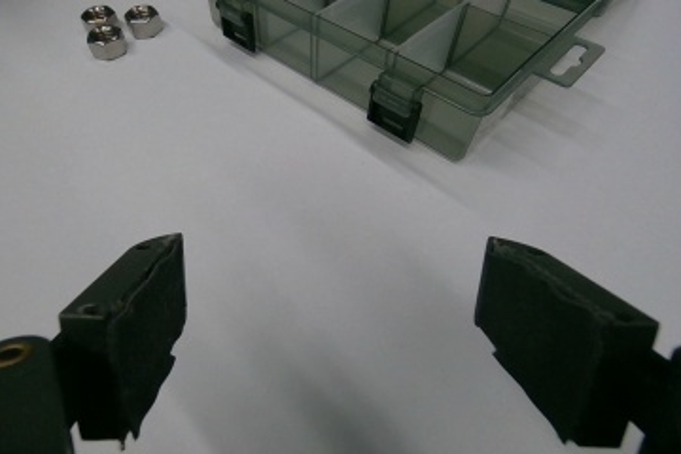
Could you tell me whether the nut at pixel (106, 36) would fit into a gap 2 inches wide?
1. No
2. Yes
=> 2. Yes
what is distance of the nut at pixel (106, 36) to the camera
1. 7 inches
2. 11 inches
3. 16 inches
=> 2. 11 inches
